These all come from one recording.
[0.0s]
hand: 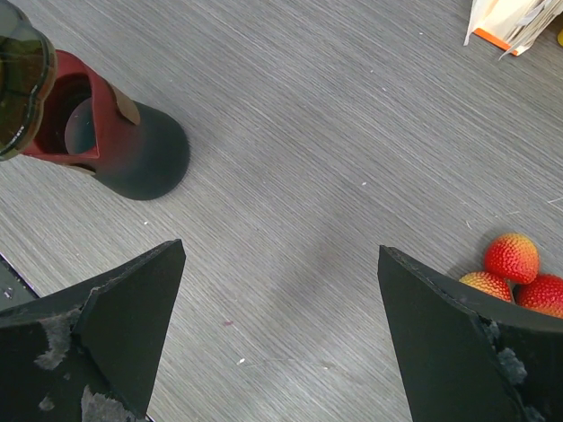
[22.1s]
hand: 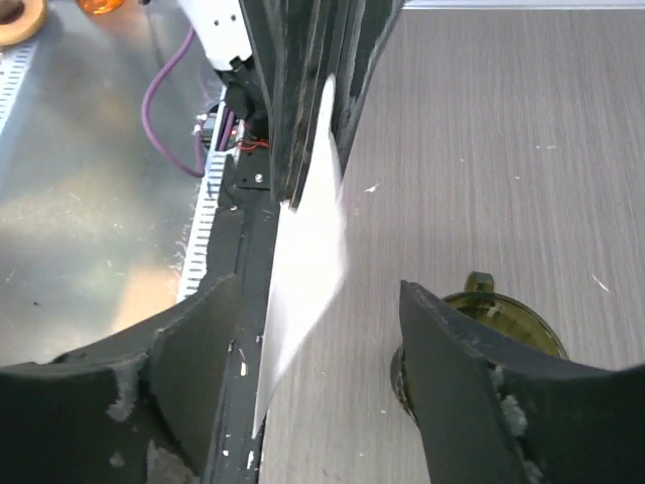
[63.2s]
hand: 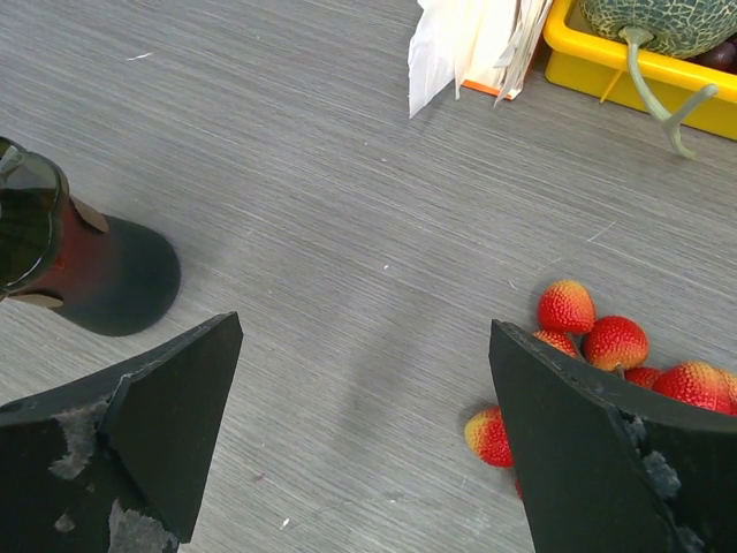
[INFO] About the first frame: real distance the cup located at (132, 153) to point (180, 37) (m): 0.165
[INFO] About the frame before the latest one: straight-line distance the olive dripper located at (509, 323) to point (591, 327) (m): 0.247
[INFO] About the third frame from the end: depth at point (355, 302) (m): 0.305
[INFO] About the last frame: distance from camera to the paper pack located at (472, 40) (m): 0.342
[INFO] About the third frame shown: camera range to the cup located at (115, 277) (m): 0.294
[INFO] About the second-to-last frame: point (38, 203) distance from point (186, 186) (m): 0.217
